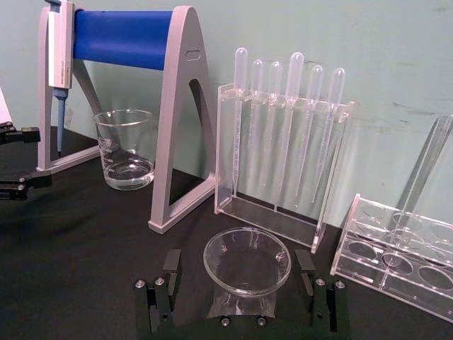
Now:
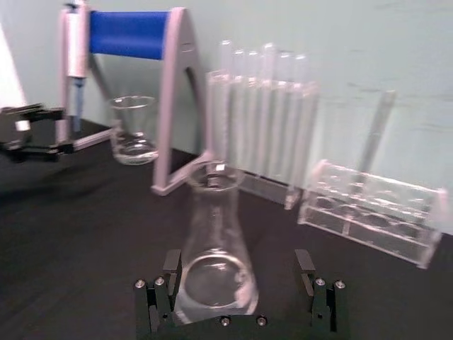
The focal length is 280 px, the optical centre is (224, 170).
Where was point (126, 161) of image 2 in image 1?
[117, 185]
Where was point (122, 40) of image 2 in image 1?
[113, 45]
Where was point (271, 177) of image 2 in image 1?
[289, 209]
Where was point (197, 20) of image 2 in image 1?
[204, 23]
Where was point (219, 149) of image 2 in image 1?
[228, 174]
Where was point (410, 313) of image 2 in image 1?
out of view
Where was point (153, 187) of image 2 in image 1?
[149, 222]
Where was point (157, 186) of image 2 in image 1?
[154, 222]
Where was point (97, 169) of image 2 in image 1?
[82, 196]
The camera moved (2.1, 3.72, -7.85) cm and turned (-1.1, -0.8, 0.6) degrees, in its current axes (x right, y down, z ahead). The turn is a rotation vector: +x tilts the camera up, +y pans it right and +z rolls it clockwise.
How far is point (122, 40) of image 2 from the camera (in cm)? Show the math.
In image 1: (113, 45)
Lens distortion: small
With the camera's turn undone = (113, 45) rotated by (1.1, 0.8, -0.6) degrees = (115, 40)
Shift in x = 115 − 122 = -7 px, too small to triangulate
Estimated depth ≈ 44.7 cm
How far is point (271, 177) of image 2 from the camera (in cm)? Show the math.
In image 1: (289, 209)
Lens distortion: small
With the camera's turn undone = (289, 209) rotated by (1.1, 0.8, -0.6) degrees = (293, 203)
Shift in y = 203 − 177 = 26 px
Pixels from centre = 203 − 170 = 33 px
Depth = (focal length × move down − pixels from centre × move ahead) ÷ shift = (280 × 3.72 − 33 × (-7.85)) ÷ 26 = (1041.6 − (-259.05)) ÷ 26 = 1300.65 ÷ 26 = 50.0 cm
